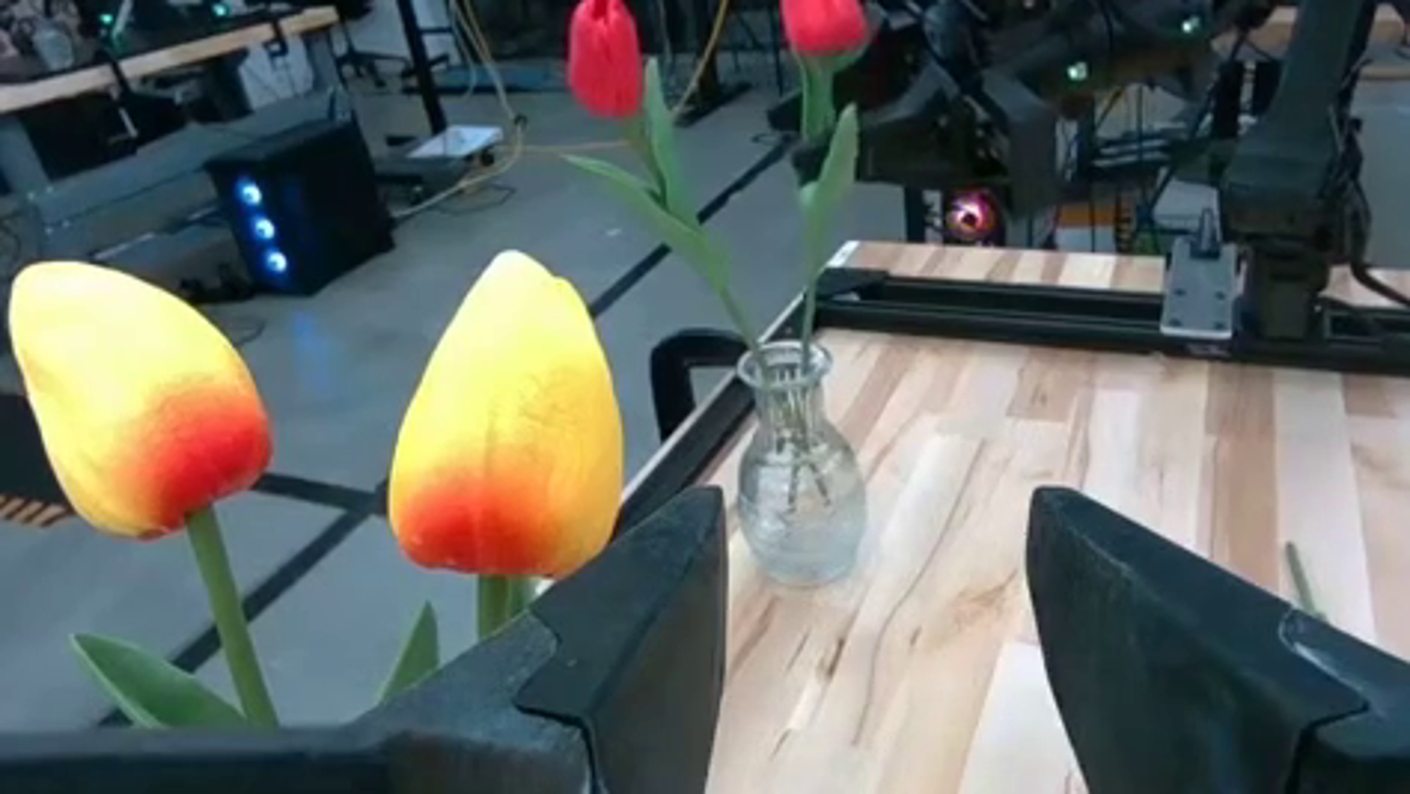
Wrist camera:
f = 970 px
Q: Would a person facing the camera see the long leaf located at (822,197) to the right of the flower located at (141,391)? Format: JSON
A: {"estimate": "no"}
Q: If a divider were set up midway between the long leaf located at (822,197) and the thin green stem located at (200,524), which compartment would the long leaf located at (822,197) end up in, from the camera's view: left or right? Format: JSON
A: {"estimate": "right"}
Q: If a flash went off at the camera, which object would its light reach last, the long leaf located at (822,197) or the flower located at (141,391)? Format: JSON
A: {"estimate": "the long leaf"}
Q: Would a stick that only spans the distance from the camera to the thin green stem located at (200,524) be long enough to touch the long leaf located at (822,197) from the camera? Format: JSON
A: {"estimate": "no"}
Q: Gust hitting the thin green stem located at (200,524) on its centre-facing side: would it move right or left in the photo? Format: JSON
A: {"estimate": "left"}
